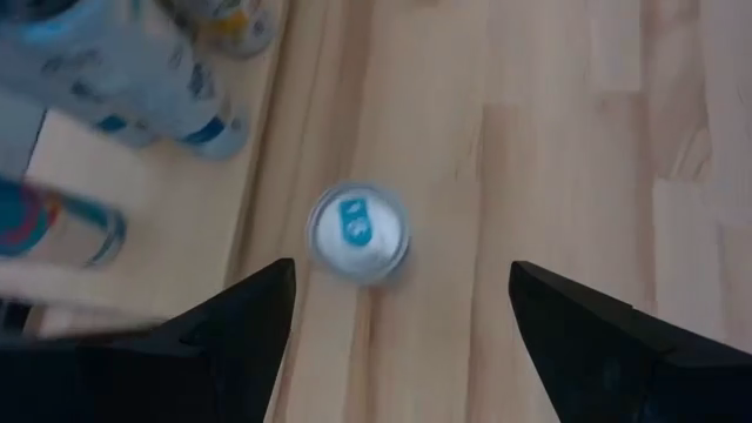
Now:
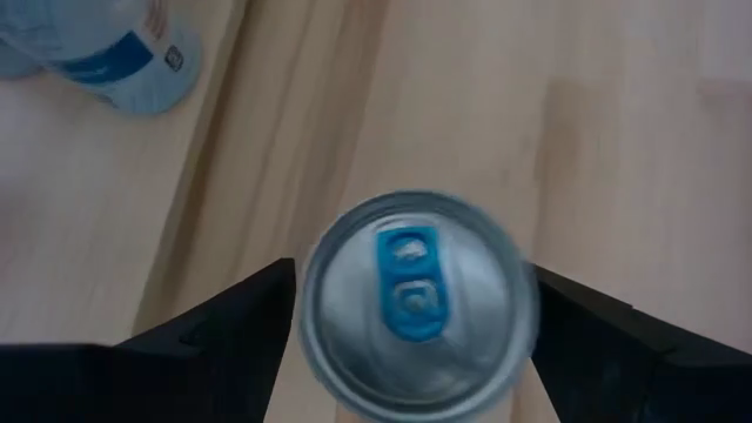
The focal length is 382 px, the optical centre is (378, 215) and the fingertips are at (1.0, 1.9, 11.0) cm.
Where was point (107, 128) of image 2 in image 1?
[196, 169]
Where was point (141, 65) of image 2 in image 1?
[219, 132]
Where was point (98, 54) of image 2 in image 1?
[199, 130]
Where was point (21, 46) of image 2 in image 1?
[163, 130]
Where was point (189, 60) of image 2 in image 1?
[244, 123]
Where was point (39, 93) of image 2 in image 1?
[154, 154]
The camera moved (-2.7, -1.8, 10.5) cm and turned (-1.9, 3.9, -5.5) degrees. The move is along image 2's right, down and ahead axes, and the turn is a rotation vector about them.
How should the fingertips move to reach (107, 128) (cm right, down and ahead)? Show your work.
In image 1: (196, 169)
Lens distortion: small
Without the rotation = (196, 169) rotated by (1.9, -3.9, 5.5) degrees = (168, 135)
Disparity in x = 168 − 107 = 61 px
Pixels from centre = 168 − 378 = -210 px
Depth = (focal length × move right − pixels from centre × move ahead) / disparity = (382 × (-2.7) − (-210) × 10.5) / 61 = (-1031.4 − (-2205)) / 61 = 1173.6 / 61 = 19.2 cm
Right of the camera ≈ -13.8 cm
Down from the camera ≈ -4.4 cm
From the fingertips = (right, down, depth) − fingertips = (-13.8, -4.4, 19.2) − (1.0, 1.9, 11.0) = (-14.8, -6.3, 8.2) cm
Would the fingertips close on that exact spot? no
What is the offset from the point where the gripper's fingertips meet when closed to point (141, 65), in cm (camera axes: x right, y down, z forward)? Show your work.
In image 1: (219, 132)
Lens distortion: small
Without the rotation = (219, 132) rotated by (1.9, -3.9, 5.5) degrees = (196, 99)
Disparity in x = 196 − 141 = 55 px
Pixels from centre = 196 − 378 = -182 px
Depth = (focal length × move right − pixels from centre × move ahead) / disparity = (382 × (-2.7) − (-182) × 10.5) / 55 = (-1031.4 − (-1911)) / 55 = 879.6 / 55 = 16.0 cm
Right of the camera ≈ -10.1 cm
Down from the camera ≈ -6.4 cm
From the fingertips = (right, down, depth) − fingertips = (-10.1, -6.4, 16.0) − (1.0, 1.9, 11.0) = (-11.1, -8.3, 5.0) cm
Would the fingertips close on that exact spot? no
